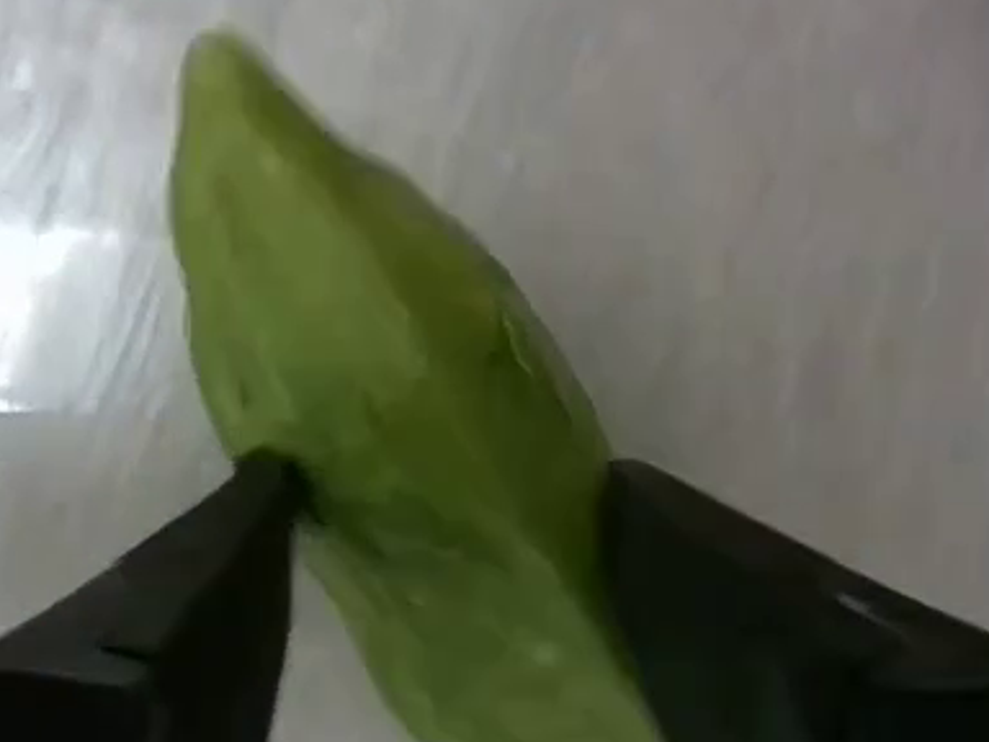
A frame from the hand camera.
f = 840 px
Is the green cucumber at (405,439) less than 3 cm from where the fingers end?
yes
